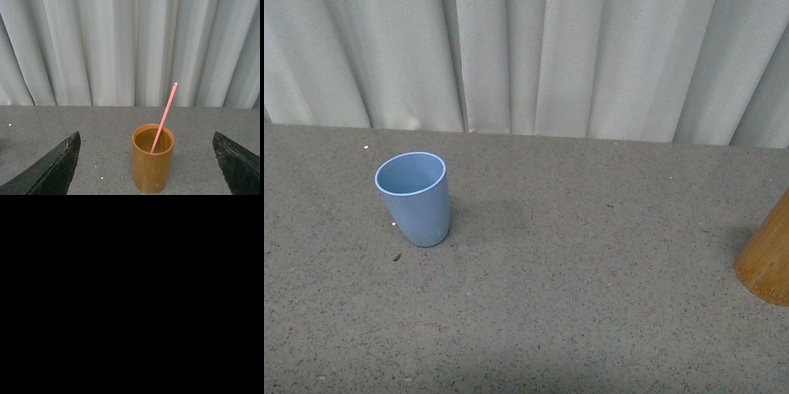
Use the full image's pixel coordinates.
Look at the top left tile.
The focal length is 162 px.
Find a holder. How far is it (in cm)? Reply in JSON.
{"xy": [153, 166], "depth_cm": 29.4}
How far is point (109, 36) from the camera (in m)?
0.500
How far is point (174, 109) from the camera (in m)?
0.627
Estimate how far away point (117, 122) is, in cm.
55.4
